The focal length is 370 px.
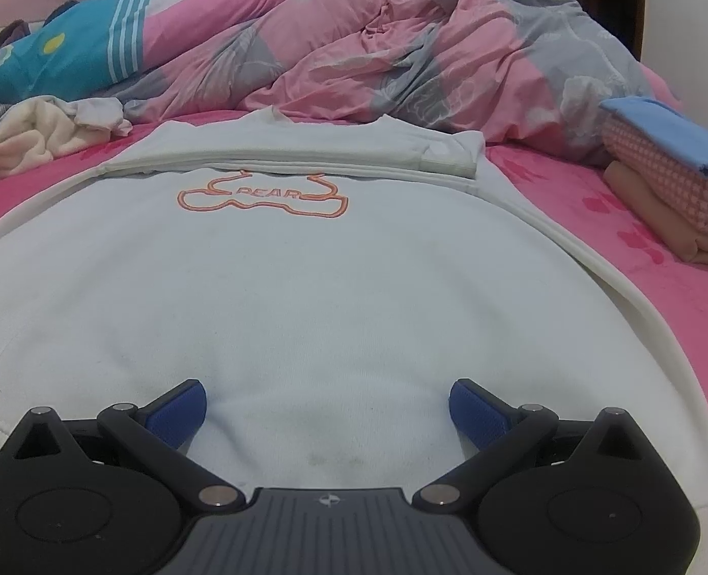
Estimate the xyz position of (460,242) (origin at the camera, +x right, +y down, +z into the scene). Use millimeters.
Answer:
(70, -30, 245)

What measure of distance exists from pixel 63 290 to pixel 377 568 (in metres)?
0.228

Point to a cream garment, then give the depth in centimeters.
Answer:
(41, 137), 43.2 centimeters

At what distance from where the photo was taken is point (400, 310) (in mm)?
184

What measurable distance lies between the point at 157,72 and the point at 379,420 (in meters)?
0.773

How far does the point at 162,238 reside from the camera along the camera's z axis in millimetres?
232

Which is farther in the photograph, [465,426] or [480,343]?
[480,343]

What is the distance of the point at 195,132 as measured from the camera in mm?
455

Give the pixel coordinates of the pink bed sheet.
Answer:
[663, 292]

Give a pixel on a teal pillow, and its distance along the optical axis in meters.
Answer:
[67, 63], 0.506 meters

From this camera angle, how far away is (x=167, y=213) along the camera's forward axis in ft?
0.856

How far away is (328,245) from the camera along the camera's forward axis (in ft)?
0.765

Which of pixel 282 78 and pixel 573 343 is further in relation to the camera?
pixel 282 78

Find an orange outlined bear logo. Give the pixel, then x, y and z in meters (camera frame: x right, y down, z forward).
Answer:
[263, 197], at (-0.071, -0.072, 0.291)

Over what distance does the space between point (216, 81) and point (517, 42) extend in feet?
1.786

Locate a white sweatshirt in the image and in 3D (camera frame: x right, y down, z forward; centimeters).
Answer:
(291,282), at (-3.3, -0.3, 19.9)

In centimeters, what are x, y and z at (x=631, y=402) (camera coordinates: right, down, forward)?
(13.1, 5.2, 13.7)

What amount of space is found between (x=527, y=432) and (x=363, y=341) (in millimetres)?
94

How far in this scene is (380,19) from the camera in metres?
0.646

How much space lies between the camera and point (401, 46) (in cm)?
54.5

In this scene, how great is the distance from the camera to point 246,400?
0.135 meters

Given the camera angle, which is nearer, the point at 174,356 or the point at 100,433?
the point at 100,433
